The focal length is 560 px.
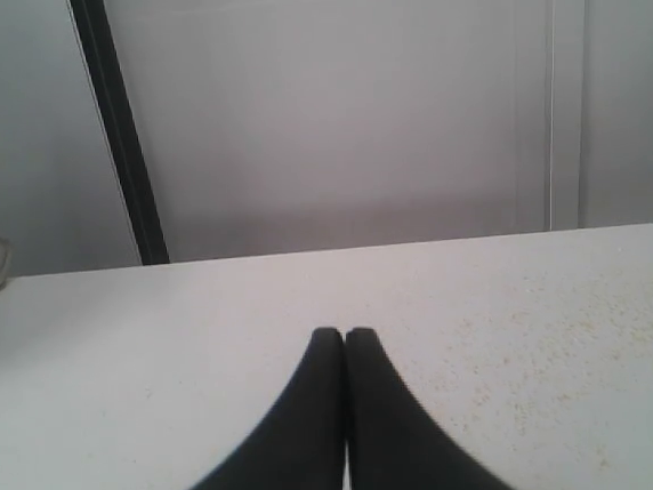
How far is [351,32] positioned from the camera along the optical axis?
0.899 metres

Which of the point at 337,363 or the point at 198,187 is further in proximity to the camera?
the point at 198,187

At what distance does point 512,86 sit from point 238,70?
0.455 m

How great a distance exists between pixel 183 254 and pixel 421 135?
1.617 ft

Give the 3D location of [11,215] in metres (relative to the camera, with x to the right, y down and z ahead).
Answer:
(-0.555, -0.053, 1.010)

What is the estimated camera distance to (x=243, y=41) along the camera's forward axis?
91.6 centimetres

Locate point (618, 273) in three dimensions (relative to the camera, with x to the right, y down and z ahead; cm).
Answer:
(30.5, 3.0, 59.0)

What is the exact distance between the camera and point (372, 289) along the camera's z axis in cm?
63.6

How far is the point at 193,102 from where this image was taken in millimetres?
956

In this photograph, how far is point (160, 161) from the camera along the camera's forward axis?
0.998m

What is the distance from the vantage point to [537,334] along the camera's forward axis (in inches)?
20.06

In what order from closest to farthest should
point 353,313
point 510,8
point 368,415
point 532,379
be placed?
point 368,415, point 532,379, point 353,313, point 510,8

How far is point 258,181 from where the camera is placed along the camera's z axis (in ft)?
3.278

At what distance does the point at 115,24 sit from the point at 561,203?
0.814 m

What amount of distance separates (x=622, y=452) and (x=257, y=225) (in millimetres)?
752

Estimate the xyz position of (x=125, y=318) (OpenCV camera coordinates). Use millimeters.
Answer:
(-233, 84, 661)

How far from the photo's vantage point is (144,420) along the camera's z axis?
0.478 m

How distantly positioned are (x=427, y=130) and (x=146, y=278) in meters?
0.512

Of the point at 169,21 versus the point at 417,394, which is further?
the point at 169,21

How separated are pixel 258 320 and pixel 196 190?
0.474 m

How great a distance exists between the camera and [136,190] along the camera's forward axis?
985mm

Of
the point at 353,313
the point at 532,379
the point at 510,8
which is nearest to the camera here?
the point at 532,379

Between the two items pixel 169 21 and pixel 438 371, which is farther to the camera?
pixel 169 21
